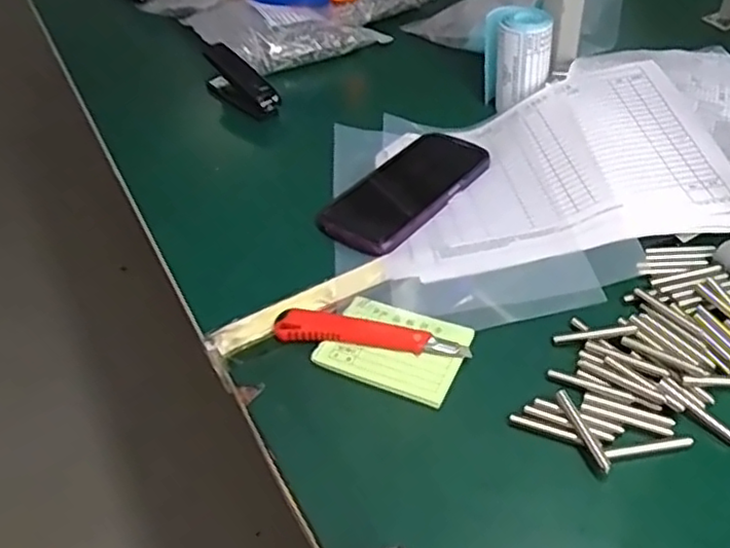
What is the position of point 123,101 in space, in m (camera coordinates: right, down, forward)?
(-0.388, -0.285, 1.142)

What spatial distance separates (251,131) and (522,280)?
0.391 meters

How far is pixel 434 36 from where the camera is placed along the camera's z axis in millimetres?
838

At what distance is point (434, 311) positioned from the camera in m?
0.504

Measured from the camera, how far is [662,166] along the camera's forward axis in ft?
1.841

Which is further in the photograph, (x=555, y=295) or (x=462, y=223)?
(x=462, y=223)

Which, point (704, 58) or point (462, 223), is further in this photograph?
point (704, 58)

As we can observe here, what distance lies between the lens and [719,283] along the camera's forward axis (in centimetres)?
48.6

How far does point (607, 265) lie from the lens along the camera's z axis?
1.642 feet

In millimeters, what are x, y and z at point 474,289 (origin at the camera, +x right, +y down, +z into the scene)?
(86, 11, 515)

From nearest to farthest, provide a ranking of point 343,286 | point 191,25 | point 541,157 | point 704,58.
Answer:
1. point 343,286
2. point 541,157
3. point 704,58
4. point 191,25

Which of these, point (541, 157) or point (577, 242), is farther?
point (541, 157)

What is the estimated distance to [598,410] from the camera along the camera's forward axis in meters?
0.430

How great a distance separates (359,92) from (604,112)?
34.3cm

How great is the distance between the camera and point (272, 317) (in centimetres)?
51.3

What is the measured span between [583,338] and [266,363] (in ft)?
0.733

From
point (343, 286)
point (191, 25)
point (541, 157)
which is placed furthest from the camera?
point (191, 25)

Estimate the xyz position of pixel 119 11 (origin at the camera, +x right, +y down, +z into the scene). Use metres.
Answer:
(-0.375, -0.408, 1.073)

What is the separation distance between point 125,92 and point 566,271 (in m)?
0.876

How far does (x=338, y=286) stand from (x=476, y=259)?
11.2cm

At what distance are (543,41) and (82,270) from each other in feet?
5.726

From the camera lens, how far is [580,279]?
495 mm

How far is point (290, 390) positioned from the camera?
479 millimetres
